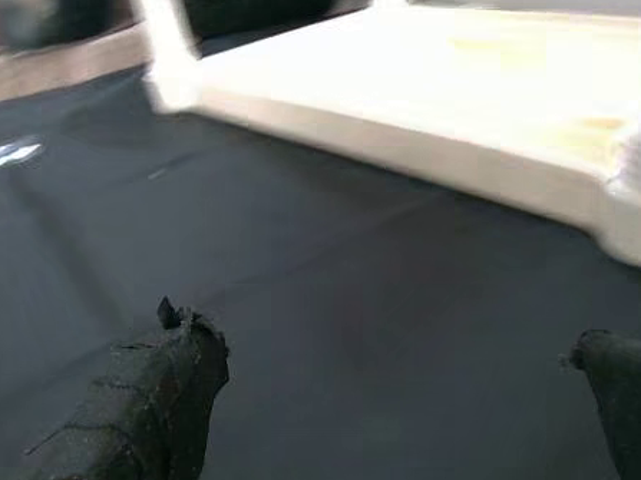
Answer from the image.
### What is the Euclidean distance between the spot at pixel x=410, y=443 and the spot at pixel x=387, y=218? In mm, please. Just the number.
170

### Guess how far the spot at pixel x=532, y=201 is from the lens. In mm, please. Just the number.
331

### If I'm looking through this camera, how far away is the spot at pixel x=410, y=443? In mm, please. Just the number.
202

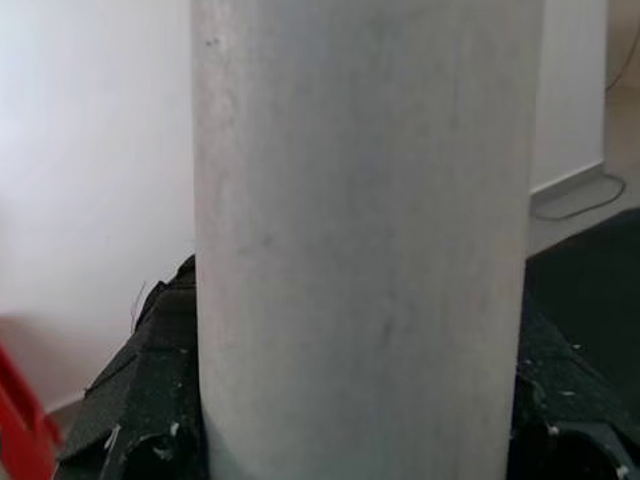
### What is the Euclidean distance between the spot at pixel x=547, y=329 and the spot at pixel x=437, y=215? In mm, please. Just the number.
31

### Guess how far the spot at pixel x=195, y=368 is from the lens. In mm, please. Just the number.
65

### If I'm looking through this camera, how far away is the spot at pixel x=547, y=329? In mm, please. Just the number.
74

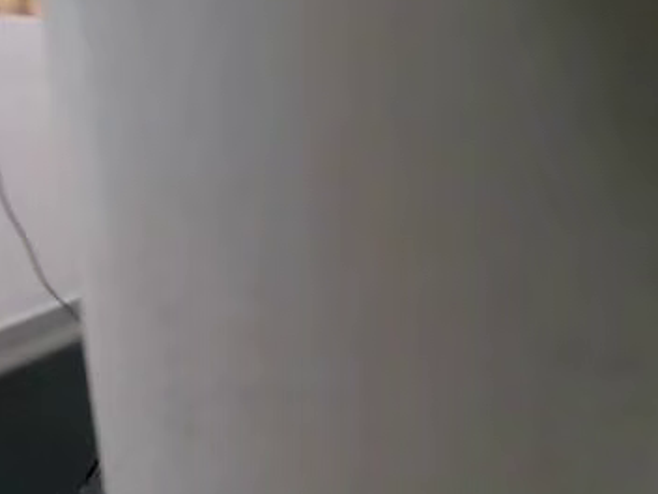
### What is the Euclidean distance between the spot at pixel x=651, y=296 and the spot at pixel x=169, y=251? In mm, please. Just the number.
30

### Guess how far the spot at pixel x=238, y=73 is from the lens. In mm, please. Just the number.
46

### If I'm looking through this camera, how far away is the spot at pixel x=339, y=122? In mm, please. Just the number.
45

